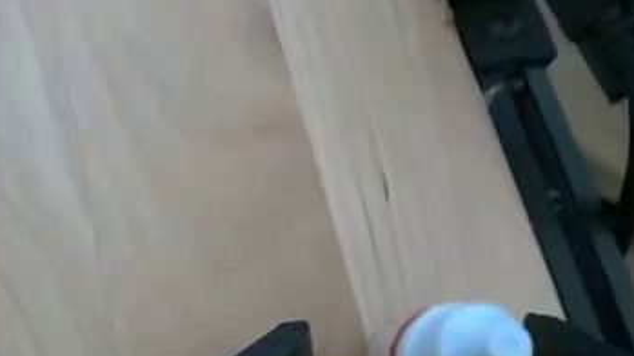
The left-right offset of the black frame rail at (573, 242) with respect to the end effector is 0.039 m right.
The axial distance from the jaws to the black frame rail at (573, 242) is 0.029 m.
